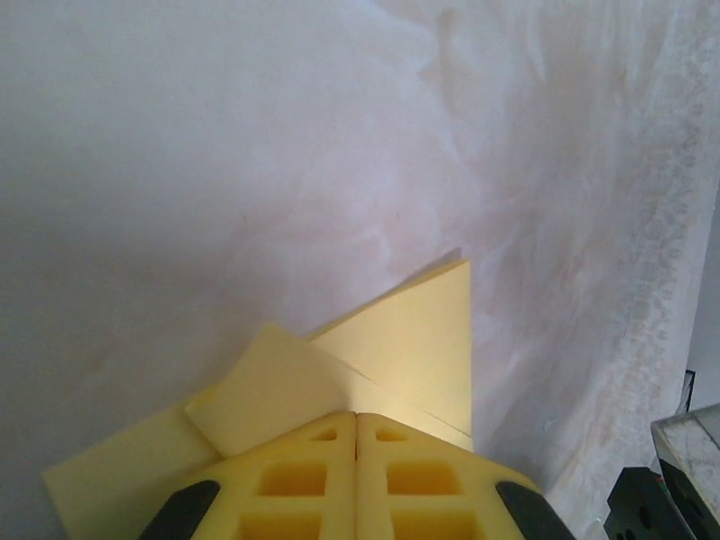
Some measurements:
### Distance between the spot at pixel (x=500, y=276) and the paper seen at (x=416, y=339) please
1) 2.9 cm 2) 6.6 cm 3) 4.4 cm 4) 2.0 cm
3

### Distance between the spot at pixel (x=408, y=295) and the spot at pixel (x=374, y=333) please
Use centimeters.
1.3 cm

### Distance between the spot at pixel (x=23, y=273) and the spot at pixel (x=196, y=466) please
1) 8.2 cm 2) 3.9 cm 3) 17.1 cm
2

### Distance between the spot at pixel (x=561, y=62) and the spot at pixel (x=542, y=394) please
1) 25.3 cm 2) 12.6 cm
2

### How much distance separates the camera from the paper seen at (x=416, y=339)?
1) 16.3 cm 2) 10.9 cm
2

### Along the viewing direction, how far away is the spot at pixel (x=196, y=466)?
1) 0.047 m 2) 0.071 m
2

